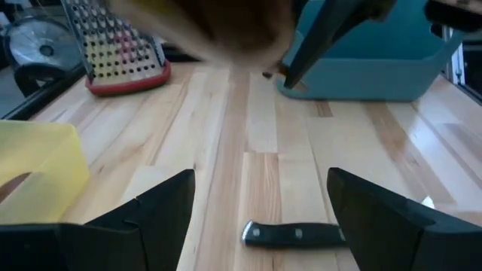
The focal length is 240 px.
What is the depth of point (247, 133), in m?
0.349
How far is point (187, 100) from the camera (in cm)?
42.6
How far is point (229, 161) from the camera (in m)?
0.308
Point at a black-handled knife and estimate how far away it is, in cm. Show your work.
Location: (298, 235)
Edges: (294, 248), (295, 224)
Apparent size = sqrt((295 - 294)^2 + (248 - 224)^2) = 24 px
Physical size: about 2.0 cm
Depth = focal length * physical size / apparent size = 240 * 2.0 / 24 = 20.0 cm
